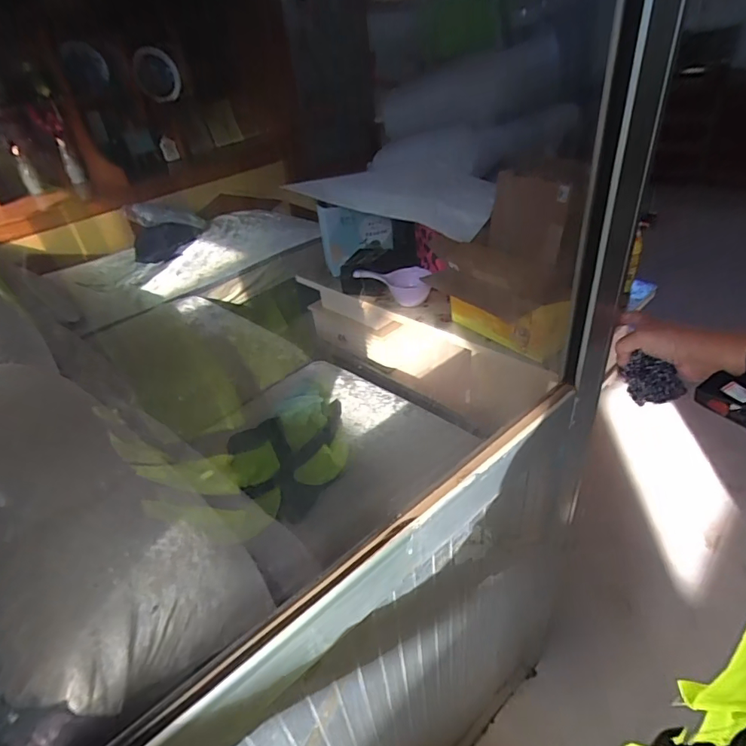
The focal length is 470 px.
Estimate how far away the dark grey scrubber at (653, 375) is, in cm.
54.3
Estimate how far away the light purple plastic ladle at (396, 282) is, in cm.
178.3
